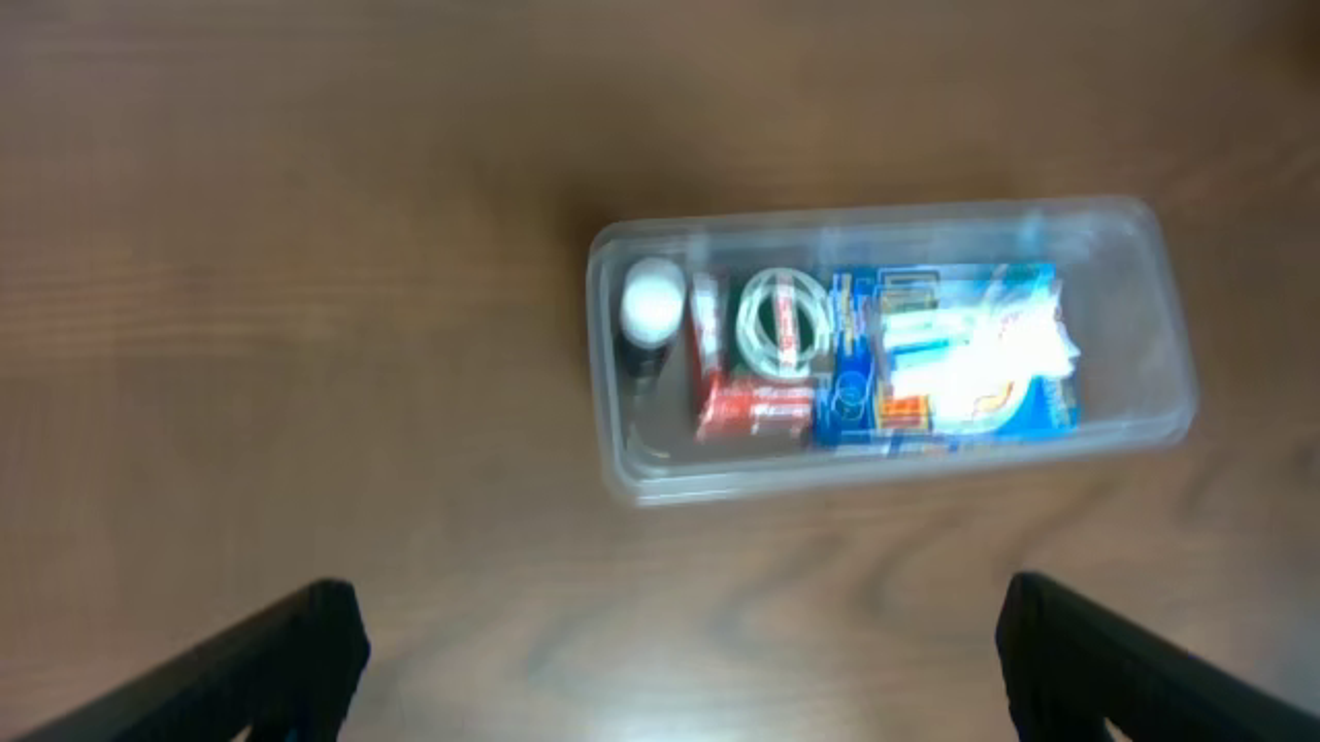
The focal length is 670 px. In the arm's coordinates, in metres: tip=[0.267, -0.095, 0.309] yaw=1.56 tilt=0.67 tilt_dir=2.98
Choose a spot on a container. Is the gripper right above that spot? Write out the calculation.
Container: at (1094, 235)
Where the gripper would land: (597, 533)
Error right in the image ~ 0.281 m
Error up in the image ~ 0.175 m
Image right, in the arm's axes = (cos(yaw), sin(yaw)) = (cos(1.56), sin(1.56)) = (0.011, 1.000)
Image up, in the arm's axes = (-sin(yaw), cos(yaw)) = (-1.000, 0.011)
Move = error right * image right + error up * image up = 0.281 * (0.011, 1.000) + 0.175 * (-1.000, 0.011) = (-0.172, 0.283) m
Target = tip + move = (0.267, -0.095) + (-0.172, 0.283) = (0.095, 0.188) m
Length of the move = sqrt((-0.172)**2 + 0.283**2) = 0.331 m
Lined up (within 0.02 m)? 0.331 >= 0.02, so no
